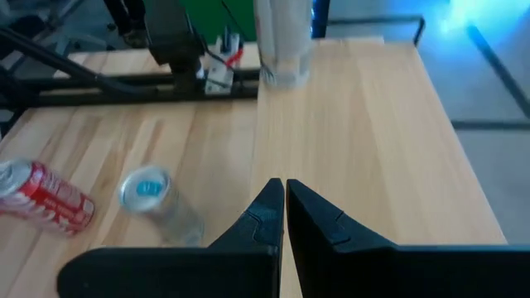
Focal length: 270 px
The arm brings its fingertips to the red Coca-Cola can near (x=41, y=199) by translating the gripper two hundred seventy-five millimetres to the left, one hundred fourteen millimetres down and one hundred seventy-nine millimetres forward.
The arm brings its fingertips to the white canned beverage near (x=151, y=199) by translating the gripper one hundred twenty millimetres to the left, eighty-four millimetres down and one hundred thirty-one millimetres forward.
